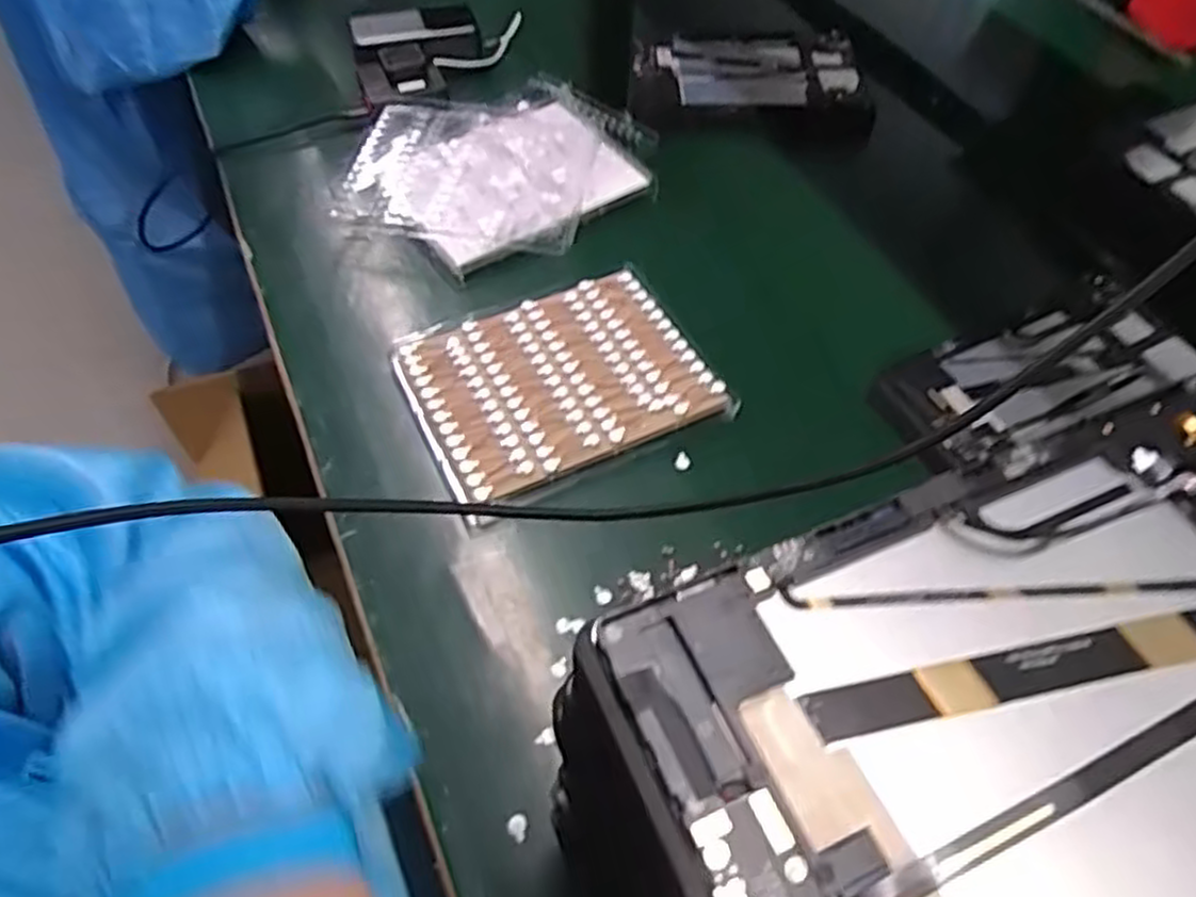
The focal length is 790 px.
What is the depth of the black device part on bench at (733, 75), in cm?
83.8
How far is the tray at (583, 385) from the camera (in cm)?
58.0
